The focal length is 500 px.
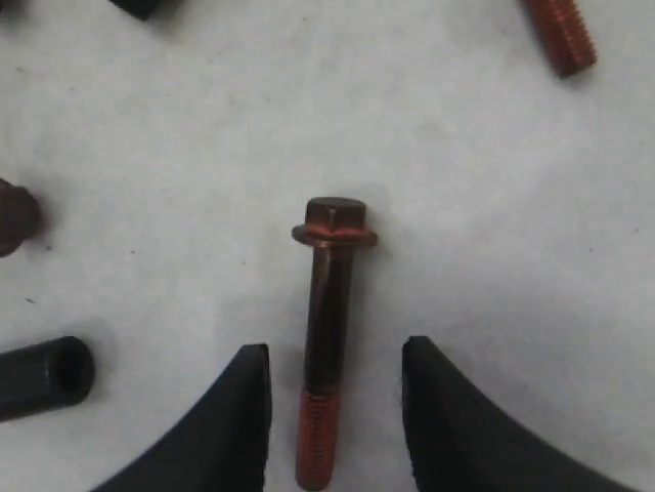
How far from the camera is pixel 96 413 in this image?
0.145m

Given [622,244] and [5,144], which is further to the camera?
[5,144]

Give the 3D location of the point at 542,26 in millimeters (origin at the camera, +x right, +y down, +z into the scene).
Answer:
(48, -46, 115)

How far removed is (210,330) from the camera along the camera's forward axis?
138 mm

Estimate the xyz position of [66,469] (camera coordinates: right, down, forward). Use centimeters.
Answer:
(-7.8, 7.1, 14.9)

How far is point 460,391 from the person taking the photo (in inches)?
3.42

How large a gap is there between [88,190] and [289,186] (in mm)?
56

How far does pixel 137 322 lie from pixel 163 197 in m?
0.036

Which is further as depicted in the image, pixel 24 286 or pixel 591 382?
pixel 24 286

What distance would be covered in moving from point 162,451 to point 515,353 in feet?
0.292

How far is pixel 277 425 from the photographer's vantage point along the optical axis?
0.138m

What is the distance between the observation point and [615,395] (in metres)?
0.124

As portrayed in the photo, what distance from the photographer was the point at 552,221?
12.2 cm

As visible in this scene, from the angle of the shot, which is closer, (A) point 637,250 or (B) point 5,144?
(A) point 637,250

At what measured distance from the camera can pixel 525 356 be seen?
0.415ft

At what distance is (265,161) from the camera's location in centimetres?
13.2

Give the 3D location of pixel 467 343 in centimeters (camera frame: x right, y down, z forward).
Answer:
(3.4, 2.9, 12.8)

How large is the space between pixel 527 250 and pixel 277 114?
0.071 meters

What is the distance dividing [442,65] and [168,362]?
0.107 m

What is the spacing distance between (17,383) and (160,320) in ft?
0.120

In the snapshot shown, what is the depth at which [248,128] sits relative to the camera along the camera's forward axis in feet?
0.432
